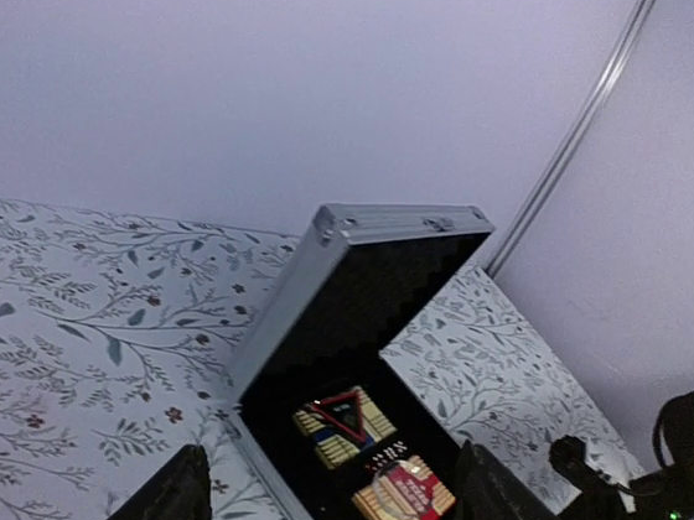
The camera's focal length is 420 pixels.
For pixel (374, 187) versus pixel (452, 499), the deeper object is pixel (374, 187).
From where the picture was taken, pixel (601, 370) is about twenty-nine inches away.
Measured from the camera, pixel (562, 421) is twenty-three inches away.
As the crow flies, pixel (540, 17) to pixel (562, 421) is twenty-seven inches.
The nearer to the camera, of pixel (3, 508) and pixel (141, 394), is pixel (3, 508).
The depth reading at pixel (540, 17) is twenty-four inches.
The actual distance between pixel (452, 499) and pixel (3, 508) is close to fifteen inches.
